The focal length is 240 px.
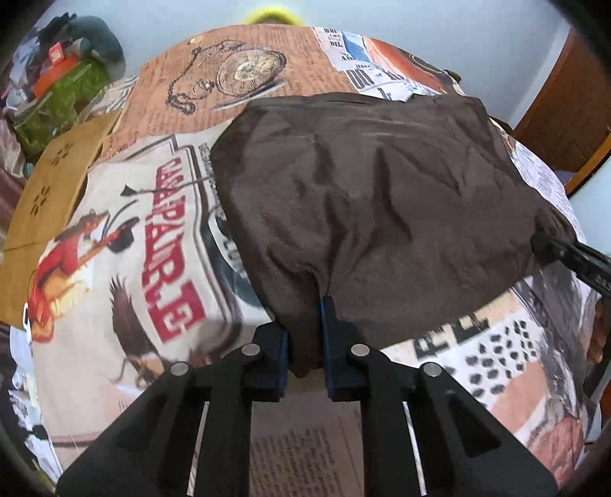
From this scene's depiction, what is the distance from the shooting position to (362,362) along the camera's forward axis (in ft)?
0.230

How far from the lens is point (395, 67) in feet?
1.204

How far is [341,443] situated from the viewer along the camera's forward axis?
0.086 m

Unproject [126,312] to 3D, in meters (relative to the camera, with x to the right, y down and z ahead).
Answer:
(-0.123, 0.045, 0.121)

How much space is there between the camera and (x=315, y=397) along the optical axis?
10.1cm

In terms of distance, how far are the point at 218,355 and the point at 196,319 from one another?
2.3 cm

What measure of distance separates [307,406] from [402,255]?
0.099 metres

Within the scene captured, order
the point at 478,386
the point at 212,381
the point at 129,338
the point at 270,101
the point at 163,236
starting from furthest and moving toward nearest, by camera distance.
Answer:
the point at 270,101 > the point at 163,236 > the point at 129,338 > the point at 478,386 > the point at 212,381

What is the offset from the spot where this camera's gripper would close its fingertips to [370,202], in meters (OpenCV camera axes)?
(0.041, -0.064, 0.013)

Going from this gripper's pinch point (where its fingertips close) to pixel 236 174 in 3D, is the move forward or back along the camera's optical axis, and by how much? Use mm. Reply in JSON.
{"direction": "forward", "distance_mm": 22}

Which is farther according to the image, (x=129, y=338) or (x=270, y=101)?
(x=270, y=101)

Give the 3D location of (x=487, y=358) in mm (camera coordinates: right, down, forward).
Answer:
(116, 71, 104)

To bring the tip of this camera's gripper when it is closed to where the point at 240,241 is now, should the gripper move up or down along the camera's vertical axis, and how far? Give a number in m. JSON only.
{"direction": "up", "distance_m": 0.038}

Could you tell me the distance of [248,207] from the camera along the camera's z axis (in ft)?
0.450

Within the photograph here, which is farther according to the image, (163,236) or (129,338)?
(163,236)

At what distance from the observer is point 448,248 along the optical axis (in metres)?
0.133

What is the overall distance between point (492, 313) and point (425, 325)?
6.1cm

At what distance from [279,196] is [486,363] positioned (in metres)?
0.173

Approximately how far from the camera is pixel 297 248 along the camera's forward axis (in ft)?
0.413

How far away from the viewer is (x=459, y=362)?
105 millimetres

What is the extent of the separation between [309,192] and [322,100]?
4.91 inches

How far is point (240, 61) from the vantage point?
317 mm

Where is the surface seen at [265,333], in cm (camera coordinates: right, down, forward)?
(-1.7, 3.5, 9.1)

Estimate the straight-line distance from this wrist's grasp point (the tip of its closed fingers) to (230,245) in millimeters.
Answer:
59

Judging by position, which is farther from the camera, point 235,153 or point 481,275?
point 235,153

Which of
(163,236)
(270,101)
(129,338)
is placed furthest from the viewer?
(270,101)

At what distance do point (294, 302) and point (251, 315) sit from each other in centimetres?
2.8
